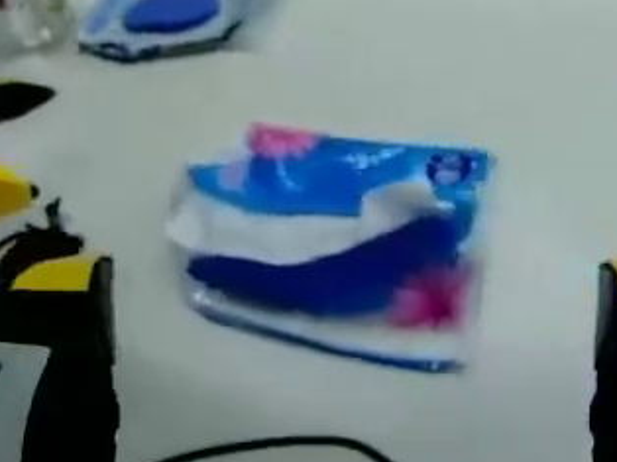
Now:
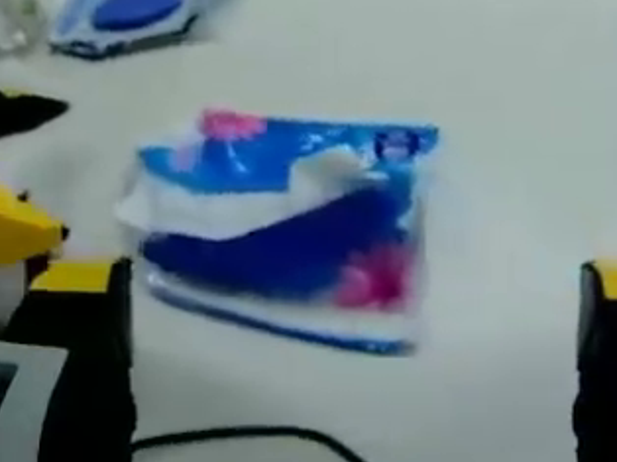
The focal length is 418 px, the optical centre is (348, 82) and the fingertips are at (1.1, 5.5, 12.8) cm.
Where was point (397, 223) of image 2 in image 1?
[457, 248]
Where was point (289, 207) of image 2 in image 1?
[357, 234]
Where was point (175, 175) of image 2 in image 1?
[226, 194]
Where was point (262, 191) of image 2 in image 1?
[322, 215]
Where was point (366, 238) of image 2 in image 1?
[421, 262]
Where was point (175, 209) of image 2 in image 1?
[228, 230]
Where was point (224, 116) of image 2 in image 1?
[275, 132]
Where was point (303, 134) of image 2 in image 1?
[352, 153]
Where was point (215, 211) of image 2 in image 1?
[271, 233]
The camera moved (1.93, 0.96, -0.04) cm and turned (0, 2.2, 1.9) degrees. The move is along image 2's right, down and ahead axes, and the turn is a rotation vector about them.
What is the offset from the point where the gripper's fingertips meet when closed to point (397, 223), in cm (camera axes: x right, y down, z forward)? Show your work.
Match in image 1: (457, 248)
Lens distortion: too large to triangulate
Estimated depth ≈ 14.7 cm
Right of the camera ≈ 1.8 cm
Down from the camera ≈ 5.2 cm
From the fingertips = (right, down, depth) - fingertips = (1.8, 5.2, 14.7) - (1.1, 5.5, 12.8) = (0.7, -0.3, 1.9) cm
Between the fingers? no
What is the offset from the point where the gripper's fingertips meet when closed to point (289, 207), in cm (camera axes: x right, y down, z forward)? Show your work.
Match in image 1: (357, 234)
Lens distortion: small
With the camera's turn undone = (357, 234) rotated by (0, -2.2, -1.9) degrees = (346, 234)
Parallax in x = 346 - 289 = 57 px
Pixels from centre = 346 - 348 = -2 px
Depth = (focal length * move right - pixels from centre * move ahead) / parallax = (418 * 1.93 - (-2) * (-0.04)) / 57 = (806.74 - 0.08) / 57 = 806.66 / 57 = 14.2 cm
Right of the camera ≈ -2.1 cm
Down from the camera ≈ 4.4 cm
From the fingertips = (right, down, depth) - fingertips = (-2.1, 4.4, 14.2) - (1.1, 5.5, 12.8) = (-3.2, -1.1, 1.4) cm
Between the fingers? maybe
